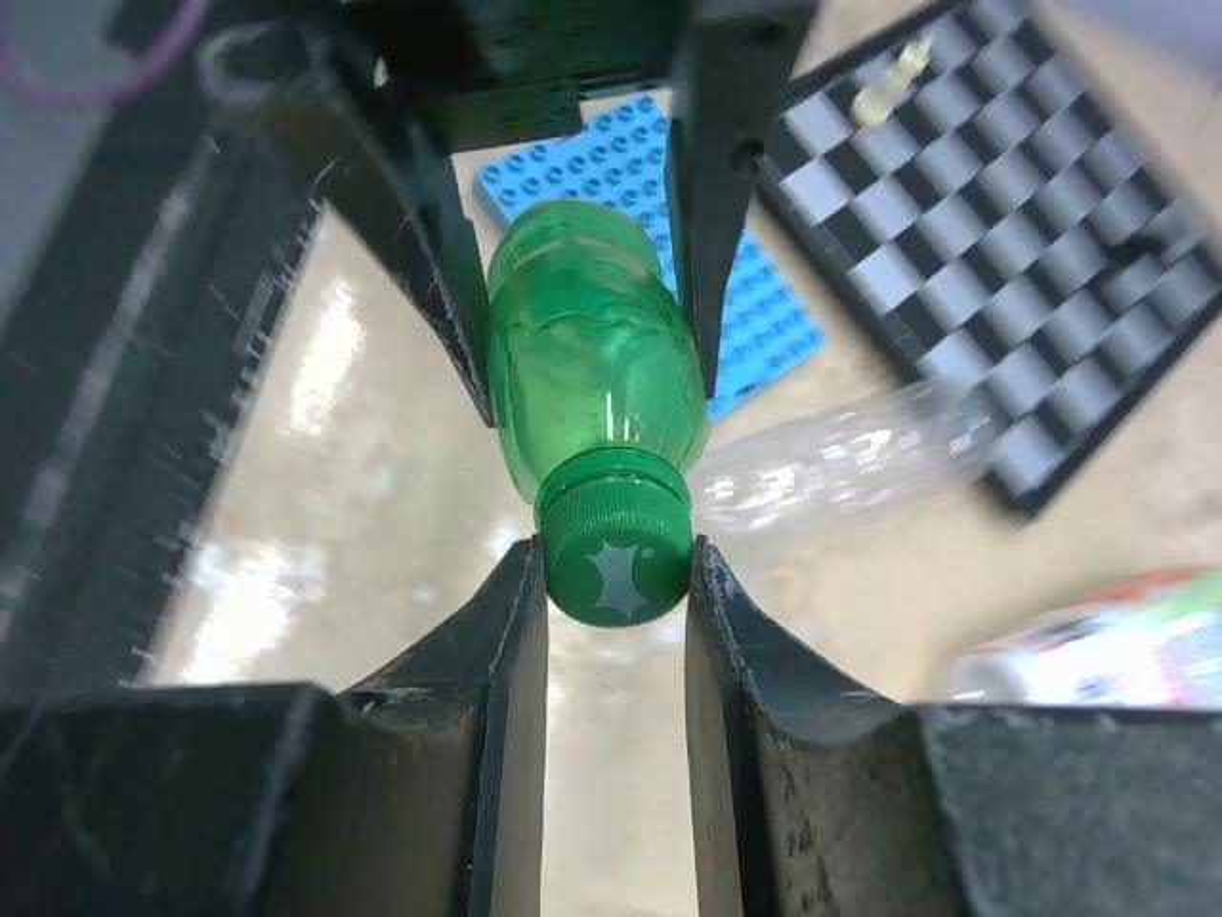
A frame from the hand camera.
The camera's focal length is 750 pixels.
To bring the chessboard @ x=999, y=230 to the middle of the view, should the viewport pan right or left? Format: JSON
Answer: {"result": "right"}
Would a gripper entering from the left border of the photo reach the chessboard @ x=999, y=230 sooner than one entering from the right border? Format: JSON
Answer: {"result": "no"}
